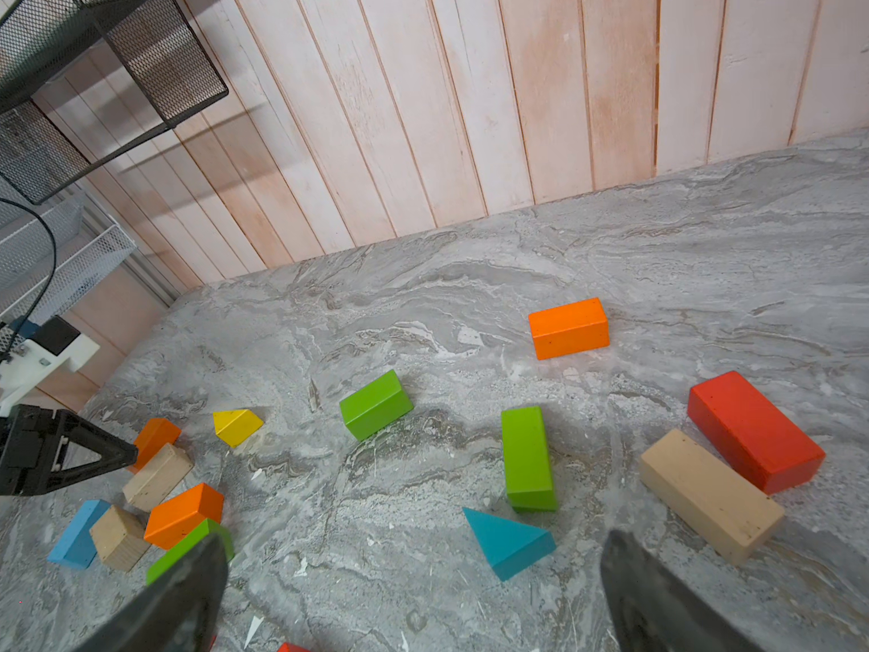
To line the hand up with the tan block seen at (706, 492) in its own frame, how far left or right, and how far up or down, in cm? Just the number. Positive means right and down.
15.5, 7.4

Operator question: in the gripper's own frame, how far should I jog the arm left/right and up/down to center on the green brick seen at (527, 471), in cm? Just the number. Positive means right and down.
7.2, 9.9

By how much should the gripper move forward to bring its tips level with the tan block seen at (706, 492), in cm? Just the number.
8.8

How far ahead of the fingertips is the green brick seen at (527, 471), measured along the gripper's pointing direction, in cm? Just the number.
12.7

